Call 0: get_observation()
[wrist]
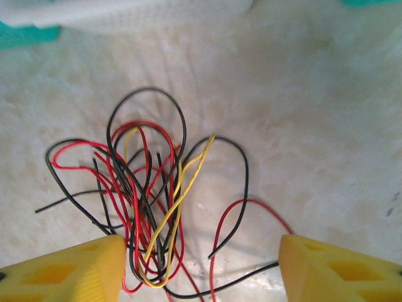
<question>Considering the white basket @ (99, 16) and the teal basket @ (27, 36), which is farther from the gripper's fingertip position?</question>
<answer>teal basket</answer>
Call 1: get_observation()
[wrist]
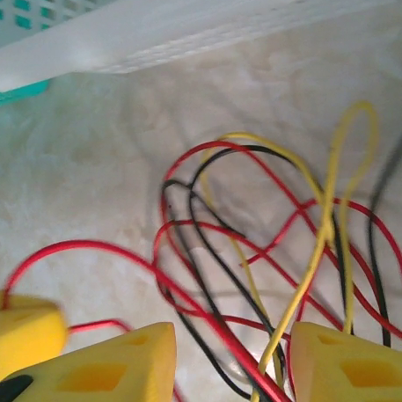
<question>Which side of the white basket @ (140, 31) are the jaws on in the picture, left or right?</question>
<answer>right</answer>
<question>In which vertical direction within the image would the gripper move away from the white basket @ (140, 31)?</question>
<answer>down</answer>
